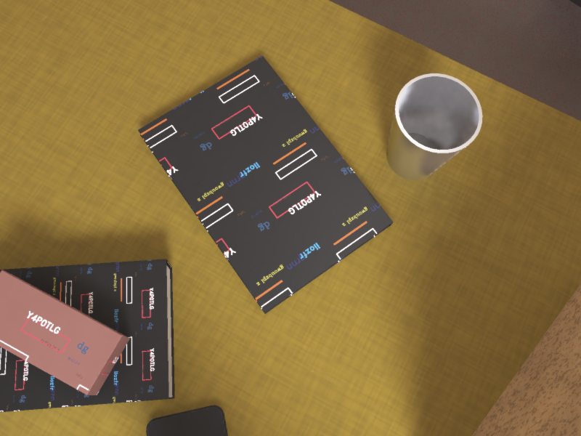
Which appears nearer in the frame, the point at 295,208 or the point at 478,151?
the point at 295,208

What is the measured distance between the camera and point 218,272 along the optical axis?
567 millimetres

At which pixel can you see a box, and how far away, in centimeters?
(57,336), 48.0 centimeters

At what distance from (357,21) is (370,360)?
362mm

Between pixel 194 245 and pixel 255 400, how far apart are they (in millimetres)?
155

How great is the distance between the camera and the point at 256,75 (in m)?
0.616

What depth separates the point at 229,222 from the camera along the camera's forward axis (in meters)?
0.569

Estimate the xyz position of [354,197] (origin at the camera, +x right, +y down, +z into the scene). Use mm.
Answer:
(63, -20, 582)

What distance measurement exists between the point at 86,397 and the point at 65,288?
9.5cm

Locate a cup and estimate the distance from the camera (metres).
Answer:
(431, 124), 0.593 metres

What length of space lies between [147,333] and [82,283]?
73 mm

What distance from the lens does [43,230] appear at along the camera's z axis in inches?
22.50

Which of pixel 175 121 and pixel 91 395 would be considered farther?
pixel 175 121

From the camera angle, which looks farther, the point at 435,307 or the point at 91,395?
the point at 435,307

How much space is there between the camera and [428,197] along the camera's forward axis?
599 mm

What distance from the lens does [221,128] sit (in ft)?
1.960

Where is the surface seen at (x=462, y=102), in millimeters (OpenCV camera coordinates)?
(156, -104, 541)

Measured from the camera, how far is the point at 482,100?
633 mm

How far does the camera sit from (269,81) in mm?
615
